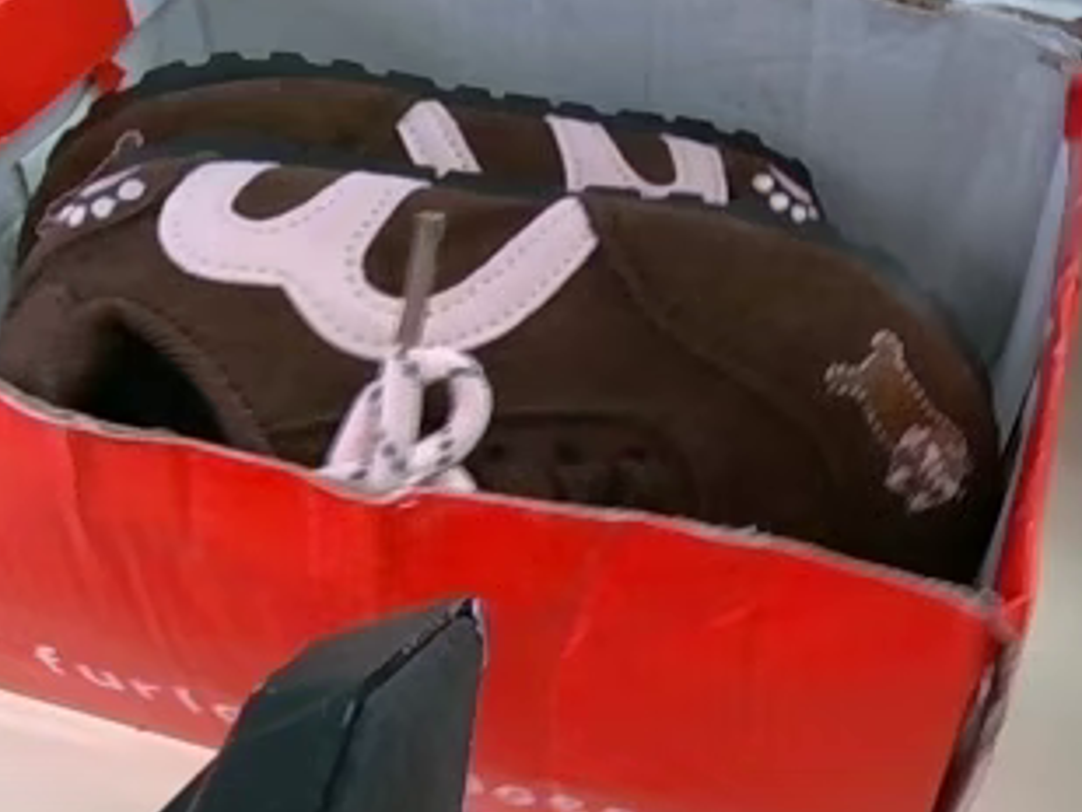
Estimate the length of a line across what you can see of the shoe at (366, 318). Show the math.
True span ≈ 15.5 cm
Edges: (24, 264), (992, 418)
Span in the image = sqrt((992 - 24)^2 + (418 - 264)^2) = 980 px
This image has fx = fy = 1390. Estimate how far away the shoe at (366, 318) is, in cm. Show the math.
Depth = focal length * true span / span in the image = 1390 * 15.5 / 980 = 22.0 cm
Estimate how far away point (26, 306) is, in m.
0.215
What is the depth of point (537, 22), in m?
0.273
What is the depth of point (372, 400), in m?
0.202
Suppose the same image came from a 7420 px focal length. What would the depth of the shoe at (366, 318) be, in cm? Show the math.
Depth = focal length * true span / span in the image = 7420 * 15.5 / 980 = 117.4 cm
